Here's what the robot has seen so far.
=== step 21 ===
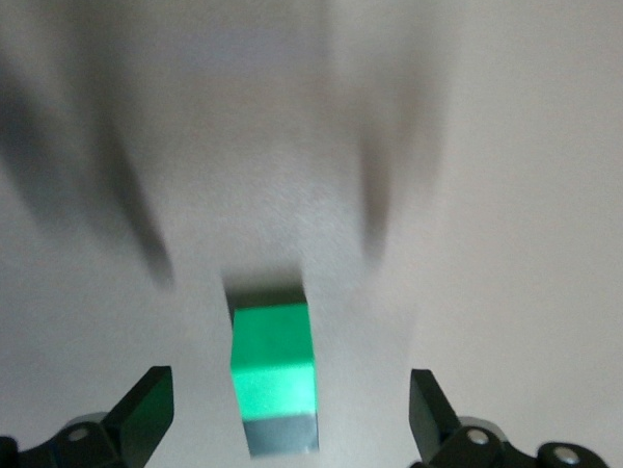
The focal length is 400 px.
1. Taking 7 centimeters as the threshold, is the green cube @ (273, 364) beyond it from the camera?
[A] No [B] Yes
B
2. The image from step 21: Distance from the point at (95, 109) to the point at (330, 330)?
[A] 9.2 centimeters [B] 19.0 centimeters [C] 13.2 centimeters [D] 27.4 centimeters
C
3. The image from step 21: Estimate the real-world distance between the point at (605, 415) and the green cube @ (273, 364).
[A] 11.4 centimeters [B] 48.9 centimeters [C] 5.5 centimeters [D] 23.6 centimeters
D
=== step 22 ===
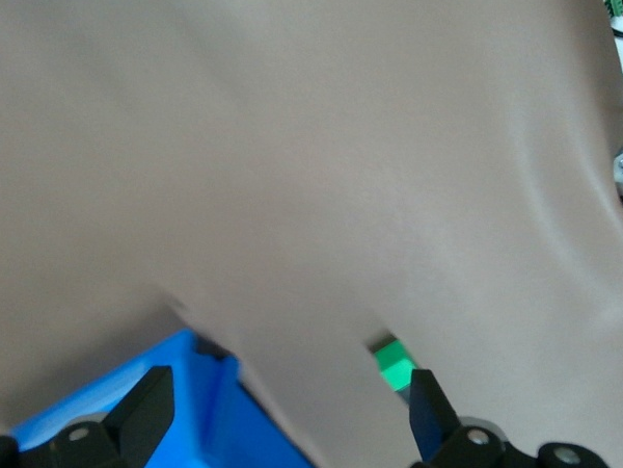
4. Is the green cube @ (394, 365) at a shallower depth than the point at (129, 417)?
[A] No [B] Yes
A
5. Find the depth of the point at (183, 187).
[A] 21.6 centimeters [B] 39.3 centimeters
B
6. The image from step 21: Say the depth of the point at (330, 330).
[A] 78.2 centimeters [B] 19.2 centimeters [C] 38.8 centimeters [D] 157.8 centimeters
B
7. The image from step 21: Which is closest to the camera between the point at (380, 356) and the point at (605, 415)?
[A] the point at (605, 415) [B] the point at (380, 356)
B
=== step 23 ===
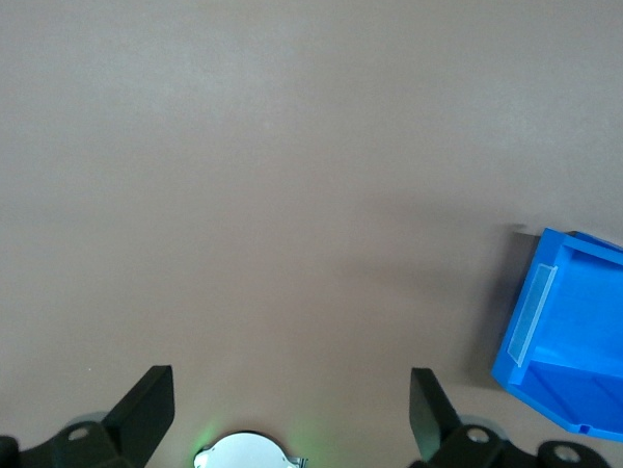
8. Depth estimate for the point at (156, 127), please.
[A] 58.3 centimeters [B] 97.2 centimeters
A
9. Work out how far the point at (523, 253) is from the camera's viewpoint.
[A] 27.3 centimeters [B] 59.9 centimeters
B
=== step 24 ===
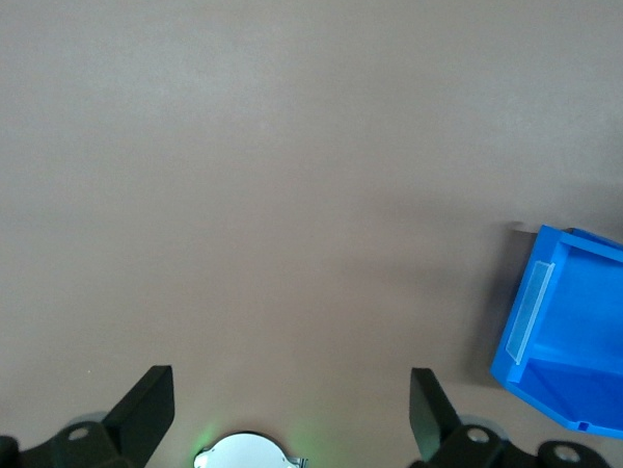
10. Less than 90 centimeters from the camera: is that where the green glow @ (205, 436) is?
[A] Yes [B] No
A
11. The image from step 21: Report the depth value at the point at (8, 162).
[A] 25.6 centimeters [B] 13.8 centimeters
B
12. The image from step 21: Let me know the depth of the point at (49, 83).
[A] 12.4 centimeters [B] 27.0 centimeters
A
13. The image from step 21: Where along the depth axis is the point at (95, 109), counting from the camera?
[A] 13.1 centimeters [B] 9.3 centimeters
A
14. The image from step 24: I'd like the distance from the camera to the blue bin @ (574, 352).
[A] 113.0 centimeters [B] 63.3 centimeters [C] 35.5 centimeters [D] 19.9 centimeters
B
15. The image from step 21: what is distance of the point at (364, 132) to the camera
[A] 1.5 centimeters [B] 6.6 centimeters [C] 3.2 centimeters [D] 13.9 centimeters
D
